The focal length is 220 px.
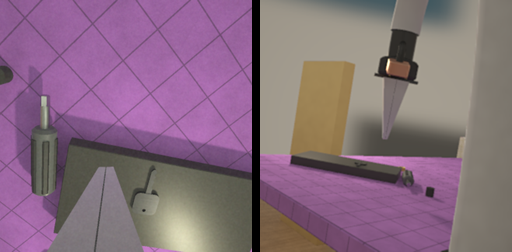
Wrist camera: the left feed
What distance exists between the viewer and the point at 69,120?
225 millimetres

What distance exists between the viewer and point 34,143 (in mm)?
205

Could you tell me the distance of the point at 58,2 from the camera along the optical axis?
0.623 ft

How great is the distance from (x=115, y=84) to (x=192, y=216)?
173mm

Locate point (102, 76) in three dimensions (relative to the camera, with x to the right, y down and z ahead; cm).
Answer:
(-2.3, -4.9, 21.3)

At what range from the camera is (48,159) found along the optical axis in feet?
0.70

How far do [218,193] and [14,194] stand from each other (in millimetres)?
233

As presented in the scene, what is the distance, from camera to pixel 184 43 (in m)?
0.21

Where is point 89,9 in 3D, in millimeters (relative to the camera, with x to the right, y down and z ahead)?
(-33, -105, 193)

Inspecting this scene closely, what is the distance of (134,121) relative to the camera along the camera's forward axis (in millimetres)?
230

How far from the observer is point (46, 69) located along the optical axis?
20.7cm

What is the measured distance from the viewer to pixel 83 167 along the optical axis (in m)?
0.22

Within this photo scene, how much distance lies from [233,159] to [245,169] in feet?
0.07

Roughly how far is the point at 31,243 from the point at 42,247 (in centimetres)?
1.5

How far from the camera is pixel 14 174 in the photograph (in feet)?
0.79

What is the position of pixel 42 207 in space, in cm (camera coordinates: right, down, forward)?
(-10.1, 9.7, 25.8)
